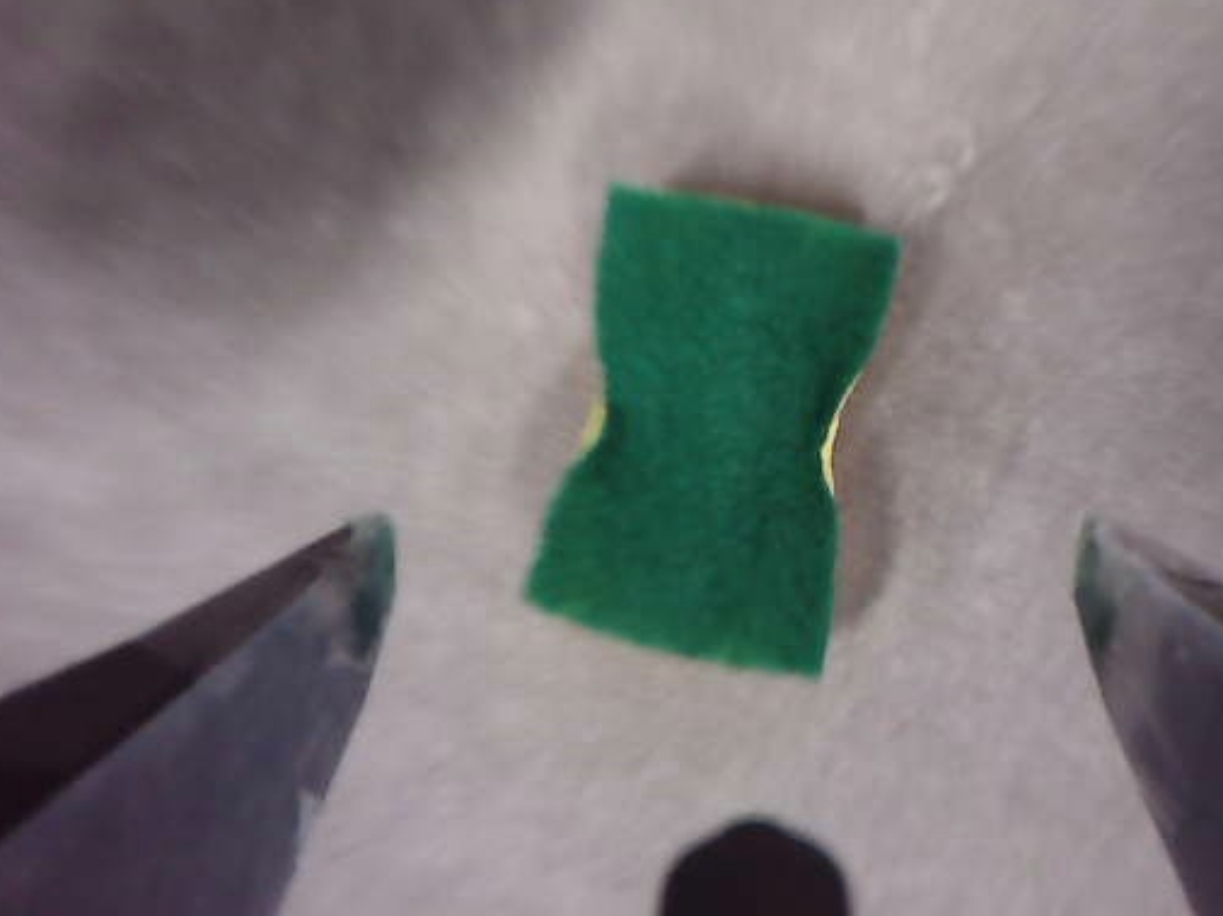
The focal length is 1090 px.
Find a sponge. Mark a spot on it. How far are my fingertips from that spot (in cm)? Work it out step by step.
Where the fingertips would meet: pixel (736, 543), depth ≈ 13.4 cm
Sponge: pixel (687, 542), depth ≈ 23.8 cm
Forward = object depth - fingertip depth = 23.8 - 13.4 = 10.4 cm
Right of the fingertips ≈ -1.1 cm
Down from the fingertips ≈ 2.0 cm
Distance = √(forward² + right² + down²) = √(10.4² + (-1.1)² + 2.0²) = 10.6 cm
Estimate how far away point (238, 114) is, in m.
0.285
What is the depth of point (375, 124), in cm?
28.4
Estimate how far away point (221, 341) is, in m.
0.280
